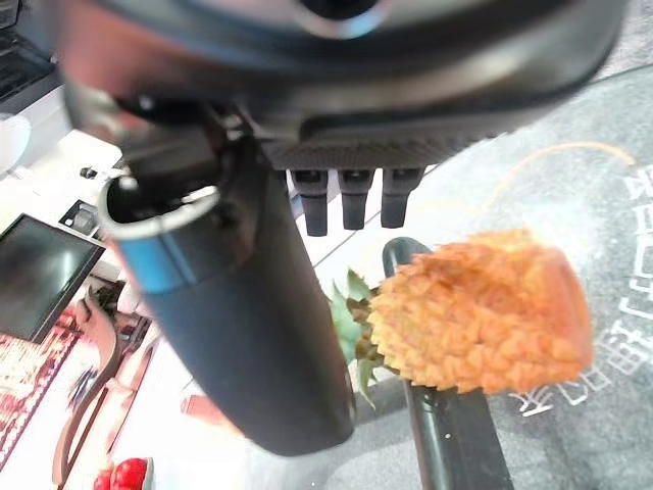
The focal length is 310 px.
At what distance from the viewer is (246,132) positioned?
2.18 inches

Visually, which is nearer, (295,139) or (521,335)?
(295,139)

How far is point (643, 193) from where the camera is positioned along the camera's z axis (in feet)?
0.548

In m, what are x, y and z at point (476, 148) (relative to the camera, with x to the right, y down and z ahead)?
(0.148, -0.103, 0.297)

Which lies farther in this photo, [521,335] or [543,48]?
[521,335]

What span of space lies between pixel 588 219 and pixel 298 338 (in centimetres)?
20.8

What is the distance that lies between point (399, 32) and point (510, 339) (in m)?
0.133

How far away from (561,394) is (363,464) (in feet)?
0.534

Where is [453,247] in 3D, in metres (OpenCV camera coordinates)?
(0.063, -0.004, 0.147)

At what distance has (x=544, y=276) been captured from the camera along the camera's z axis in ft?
0.432

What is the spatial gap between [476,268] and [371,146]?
100 millimetres

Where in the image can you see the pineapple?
(480, 322)

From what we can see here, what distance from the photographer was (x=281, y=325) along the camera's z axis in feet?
0.207

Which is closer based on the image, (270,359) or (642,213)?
(270,359)

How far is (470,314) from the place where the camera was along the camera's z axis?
13.9 cm

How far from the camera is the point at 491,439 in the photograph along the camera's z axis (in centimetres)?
17.8

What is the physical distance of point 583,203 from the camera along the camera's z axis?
0.633ft

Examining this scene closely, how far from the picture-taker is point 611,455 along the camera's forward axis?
13.3 centimetres
